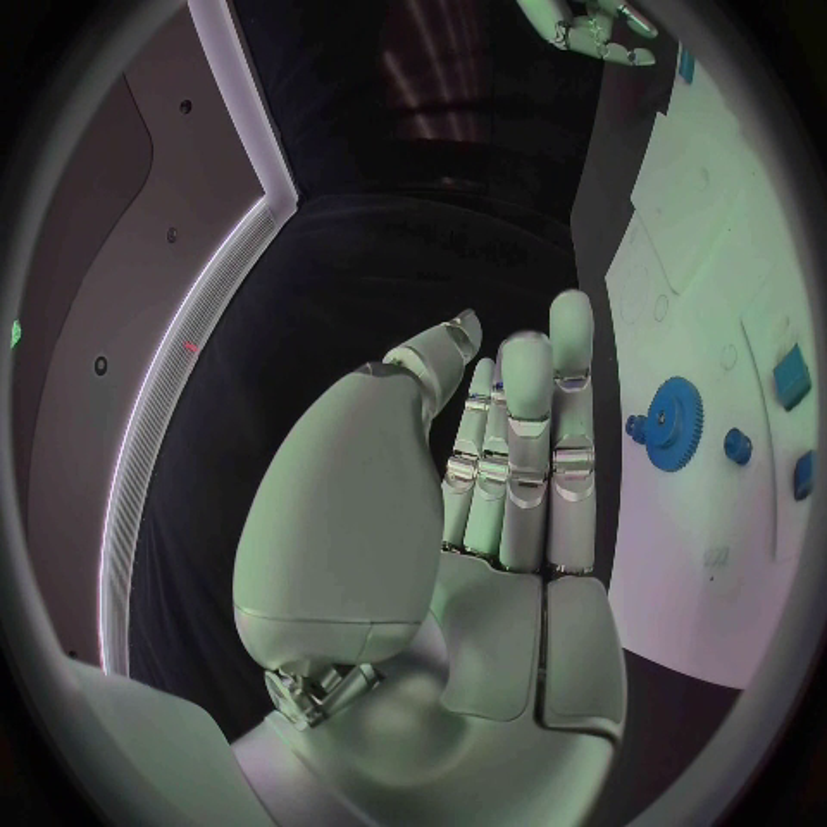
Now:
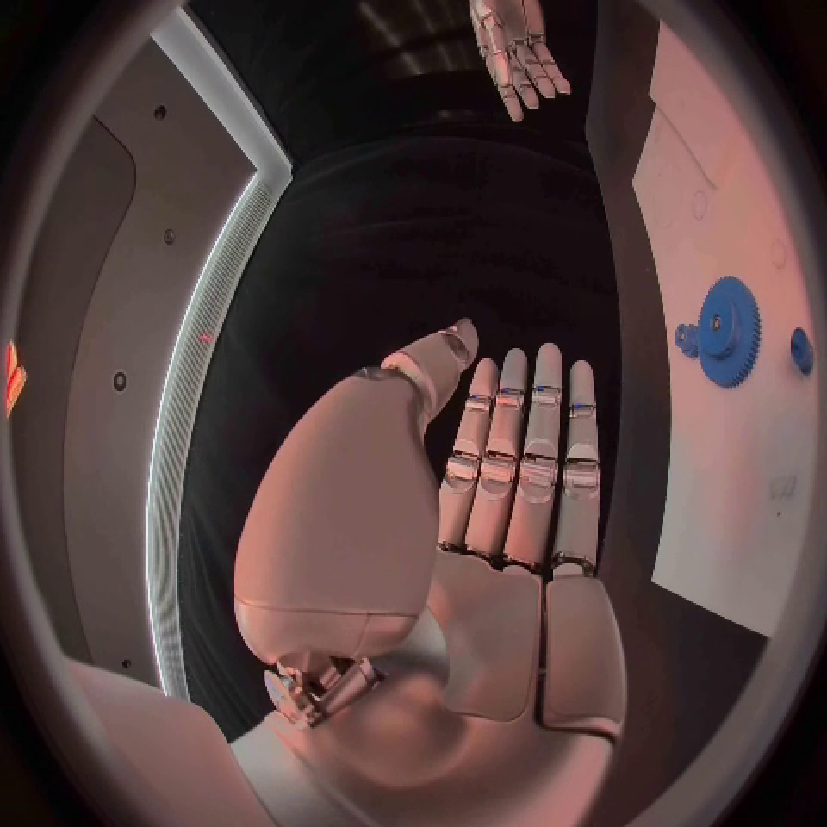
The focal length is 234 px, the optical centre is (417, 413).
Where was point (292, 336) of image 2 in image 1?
[276, 366]
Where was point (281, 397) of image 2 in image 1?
[258, 424]
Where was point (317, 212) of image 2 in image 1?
[316, 250]
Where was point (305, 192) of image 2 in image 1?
[307, 227]
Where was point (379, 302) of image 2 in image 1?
[364, 351]
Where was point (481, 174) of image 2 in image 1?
[472, 245]
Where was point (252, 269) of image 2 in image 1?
[246, 289]
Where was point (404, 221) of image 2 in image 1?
[396, 277]
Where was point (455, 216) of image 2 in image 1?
[444, 281]
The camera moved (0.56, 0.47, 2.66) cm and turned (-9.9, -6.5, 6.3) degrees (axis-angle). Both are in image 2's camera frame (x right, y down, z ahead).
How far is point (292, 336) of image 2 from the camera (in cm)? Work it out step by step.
Same point in image 1: (276, 366)
Lens distortion: too large to triangulate
Depth ≈ 81.5 cm
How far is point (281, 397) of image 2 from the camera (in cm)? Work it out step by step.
Same point in image 1: (258, 424)
Lens distortion: too large to triangulate
Depth ≈ 78.4 cm
